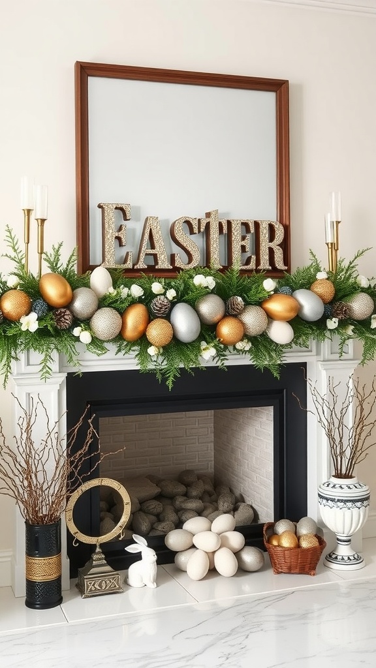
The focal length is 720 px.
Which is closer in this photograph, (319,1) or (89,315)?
(89,315)

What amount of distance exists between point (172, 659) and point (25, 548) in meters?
0.83

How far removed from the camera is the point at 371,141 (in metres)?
3.56

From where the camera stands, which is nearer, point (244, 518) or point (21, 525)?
point (21, 525)

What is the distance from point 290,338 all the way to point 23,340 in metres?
1.08

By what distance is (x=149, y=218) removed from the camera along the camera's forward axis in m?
3.11

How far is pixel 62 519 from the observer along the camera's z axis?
2949 mm

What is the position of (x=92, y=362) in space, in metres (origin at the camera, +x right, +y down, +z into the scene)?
(-0.39, 0.12, 2.95)

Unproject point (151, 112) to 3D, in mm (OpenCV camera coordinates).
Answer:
(-160, -980, 3162)

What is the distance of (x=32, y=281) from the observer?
8.94ft

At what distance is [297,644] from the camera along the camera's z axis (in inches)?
94.6

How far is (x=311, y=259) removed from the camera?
3.46 metres

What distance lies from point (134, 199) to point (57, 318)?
74cm

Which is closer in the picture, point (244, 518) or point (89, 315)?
point (89, 315)

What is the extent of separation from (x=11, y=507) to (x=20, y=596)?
1.21ft

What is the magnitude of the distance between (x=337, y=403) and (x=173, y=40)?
1.82 meters

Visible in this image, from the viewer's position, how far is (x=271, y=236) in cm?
335

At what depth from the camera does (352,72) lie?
3.52m

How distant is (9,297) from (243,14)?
69.6 inches

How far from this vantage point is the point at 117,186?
10.2 ft

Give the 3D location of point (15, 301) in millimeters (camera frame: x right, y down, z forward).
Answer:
(-635, -119, 2639)
